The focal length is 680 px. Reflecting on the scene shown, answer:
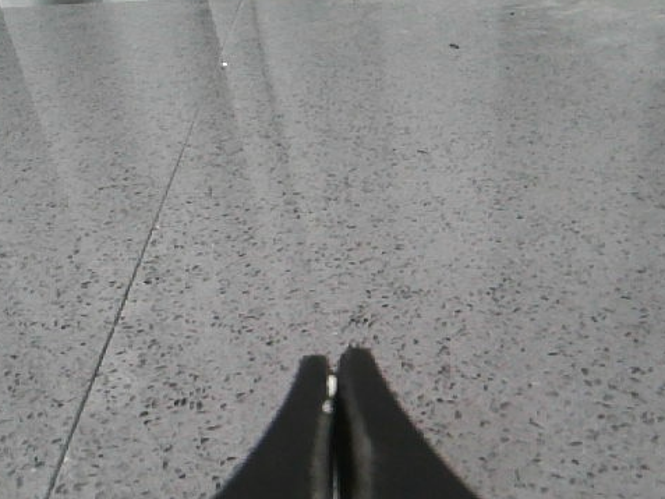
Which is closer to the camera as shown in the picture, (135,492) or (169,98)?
(135,492)

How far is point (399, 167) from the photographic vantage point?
12.90 inches

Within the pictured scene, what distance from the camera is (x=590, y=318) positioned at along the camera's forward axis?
0.230 metres

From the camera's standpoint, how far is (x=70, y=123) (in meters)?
0.395

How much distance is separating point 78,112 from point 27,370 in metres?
0.229

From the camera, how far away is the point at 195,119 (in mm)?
393

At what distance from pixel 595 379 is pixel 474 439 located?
1.76 inches

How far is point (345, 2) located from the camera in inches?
23.66

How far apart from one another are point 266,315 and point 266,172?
0.365ft

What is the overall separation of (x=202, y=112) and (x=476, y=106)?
158 mm

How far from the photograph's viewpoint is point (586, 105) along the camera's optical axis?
38.0cm

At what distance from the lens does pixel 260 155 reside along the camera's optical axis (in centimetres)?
34.8

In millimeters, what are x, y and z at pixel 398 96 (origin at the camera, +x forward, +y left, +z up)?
(407, -39, 91)

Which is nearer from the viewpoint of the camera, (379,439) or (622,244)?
(379,439)

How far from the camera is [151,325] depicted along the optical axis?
9.36 inches

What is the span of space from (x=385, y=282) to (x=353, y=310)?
0.76 inches

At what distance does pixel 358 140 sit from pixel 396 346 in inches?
6.36

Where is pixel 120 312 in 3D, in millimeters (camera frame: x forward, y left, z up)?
(245, 75, -22)

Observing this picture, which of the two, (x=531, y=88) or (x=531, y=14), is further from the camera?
(x=531, y=14)

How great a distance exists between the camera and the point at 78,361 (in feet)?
0.737

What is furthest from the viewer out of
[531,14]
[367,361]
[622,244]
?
[531,14]

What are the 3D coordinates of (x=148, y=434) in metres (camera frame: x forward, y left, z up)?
(0.198, 0.052, -0.052)

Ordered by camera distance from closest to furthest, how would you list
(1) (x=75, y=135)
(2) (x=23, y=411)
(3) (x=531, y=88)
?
(2) (x=23, y=411), (1) (x=75, y=135), (3) (x=531, y=88)
